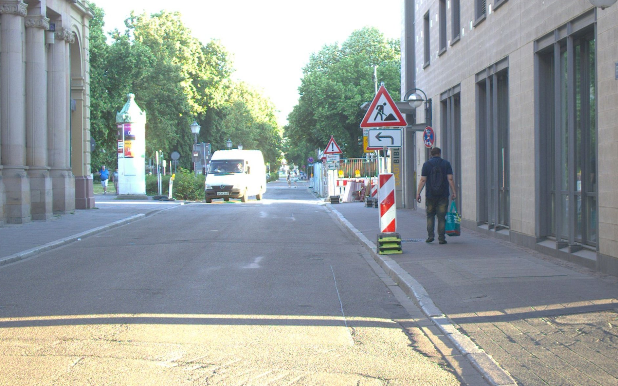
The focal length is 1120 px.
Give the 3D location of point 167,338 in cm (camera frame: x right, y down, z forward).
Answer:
(-132, 135, 1046)

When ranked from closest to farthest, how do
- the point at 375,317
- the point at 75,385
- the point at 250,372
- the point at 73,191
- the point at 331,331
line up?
1. the point at 75,385
2. the point at 250,372
3. the point at 331,331
4. the point at 375,317
5. the point at 73,191

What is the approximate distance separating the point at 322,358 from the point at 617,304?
4006 mm

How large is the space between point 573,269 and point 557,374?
748 centimetres

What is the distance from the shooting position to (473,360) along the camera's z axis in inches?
363

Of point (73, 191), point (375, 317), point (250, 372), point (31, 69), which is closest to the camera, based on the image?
point (250, 372)

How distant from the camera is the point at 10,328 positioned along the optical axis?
11237 mm

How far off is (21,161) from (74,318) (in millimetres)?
18965

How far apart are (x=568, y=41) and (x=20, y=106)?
1749 centimetres

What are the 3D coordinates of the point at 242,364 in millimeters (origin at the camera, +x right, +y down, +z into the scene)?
(-535, 1363, 8955)

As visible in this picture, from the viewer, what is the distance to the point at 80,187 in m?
36.1

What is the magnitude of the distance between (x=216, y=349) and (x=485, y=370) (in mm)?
2381

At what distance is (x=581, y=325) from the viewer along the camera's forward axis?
35.1ft

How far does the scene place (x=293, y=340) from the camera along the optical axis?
409 inches

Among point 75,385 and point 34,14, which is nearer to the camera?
point 75,385

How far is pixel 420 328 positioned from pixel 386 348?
132 centimetres

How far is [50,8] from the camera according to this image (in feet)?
107

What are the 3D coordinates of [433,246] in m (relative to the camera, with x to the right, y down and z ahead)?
(2.37, 1.00, 21.34)

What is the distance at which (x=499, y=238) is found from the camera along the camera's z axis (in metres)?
22.4

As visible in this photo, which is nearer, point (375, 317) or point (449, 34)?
point (375, 317)

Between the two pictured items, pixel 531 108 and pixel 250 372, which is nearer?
pixel 250 372

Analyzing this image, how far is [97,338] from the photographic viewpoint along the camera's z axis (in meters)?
10.4

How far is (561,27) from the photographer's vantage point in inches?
676
